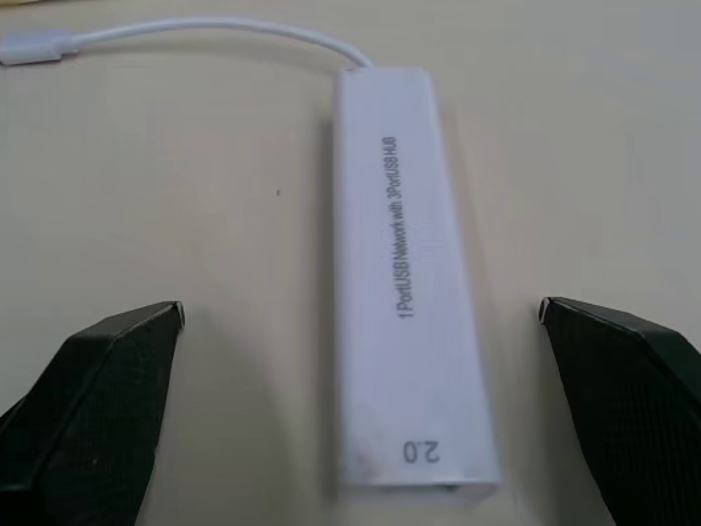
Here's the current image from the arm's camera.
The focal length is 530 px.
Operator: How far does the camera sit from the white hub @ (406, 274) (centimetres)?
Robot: about 9.3 centimeters
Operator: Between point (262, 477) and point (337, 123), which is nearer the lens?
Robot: point (262, 477)
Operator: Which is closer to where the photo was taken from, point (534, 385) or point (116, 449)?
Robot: point (116, 449)
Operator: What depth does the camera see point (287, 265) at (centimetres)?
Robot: about 11.5 centimeters
